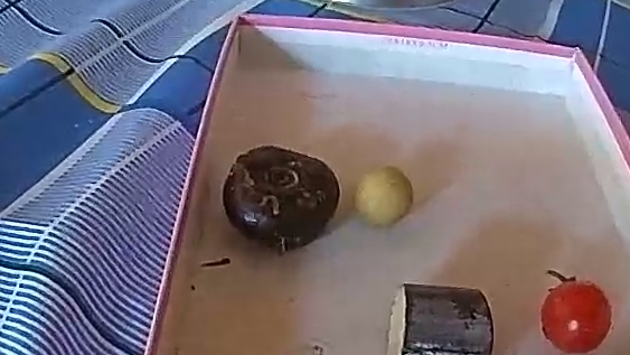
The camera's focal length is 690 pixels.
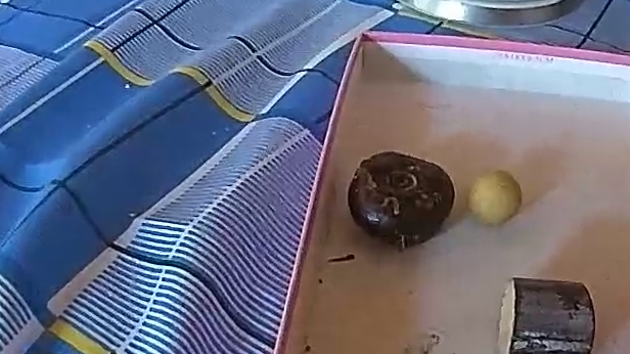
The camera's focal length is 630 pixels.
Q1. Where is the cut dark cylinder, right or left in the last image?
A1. right

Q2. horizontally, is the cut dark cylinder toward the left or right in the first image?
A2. right

